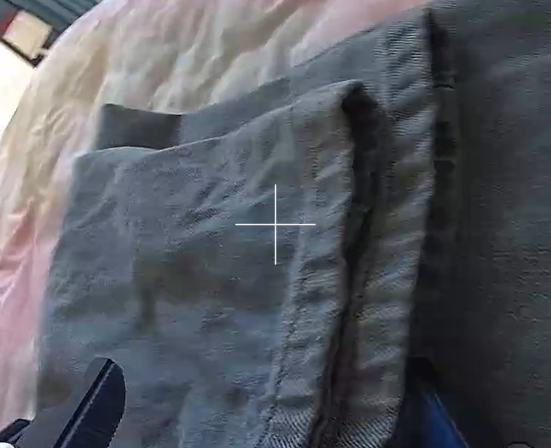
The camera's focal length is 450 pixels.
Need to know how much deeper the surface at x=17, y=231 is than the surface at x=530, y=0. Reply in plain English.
It's 25.1 cm deeper.
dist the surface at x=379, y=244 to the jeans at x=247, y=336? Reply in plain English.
About 4.6 cm, straight-line.
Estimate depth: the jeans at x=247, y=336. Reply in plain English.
Estimated at 12.4 cm.
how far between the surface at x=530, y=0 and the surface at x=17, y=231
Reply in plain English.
roughly 40.9 cm
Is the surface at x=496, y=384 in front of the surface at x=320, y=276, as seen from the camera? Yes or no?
yes
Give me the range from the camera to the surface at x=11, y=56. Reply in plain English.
Looks like 116.1 cm.
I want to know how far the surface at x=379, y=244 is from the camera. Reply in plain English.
Looks like 10.9 cm.
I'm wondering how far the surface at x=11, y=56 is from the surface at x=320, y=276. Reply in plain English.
Best guess: 145.1 cm.
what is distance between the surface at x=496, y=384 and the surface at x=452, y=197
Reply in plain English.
It's about 4.9 cm.
